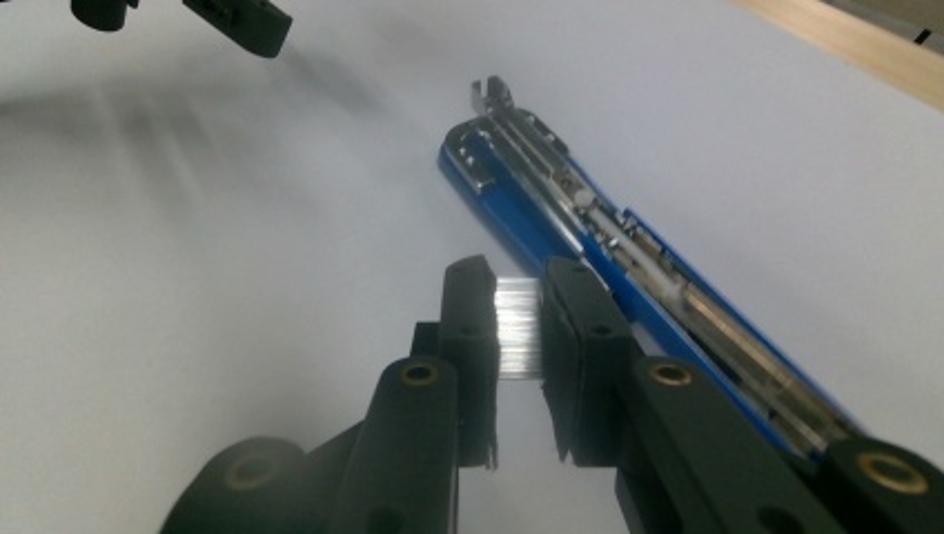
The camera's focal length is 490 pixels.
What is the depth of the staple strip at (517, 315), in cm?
9.8
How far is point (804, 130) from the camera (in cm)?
26.6
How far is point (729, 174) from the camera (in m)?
0.25
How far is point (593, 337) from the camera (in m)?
0.07
